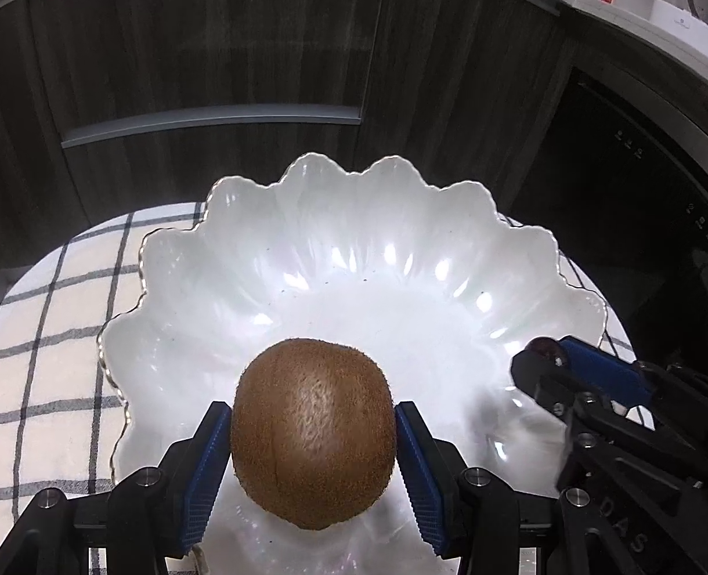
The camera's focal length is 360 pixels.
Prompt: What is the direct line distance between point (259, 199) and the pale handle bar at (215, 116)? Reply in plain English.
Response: I get 0.457 metres.

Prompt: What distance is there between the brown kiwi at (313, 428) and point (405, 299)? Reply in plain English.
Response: 0.175 metres

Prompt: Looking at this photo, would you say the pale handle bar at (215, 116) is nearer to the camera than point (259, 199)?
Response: No

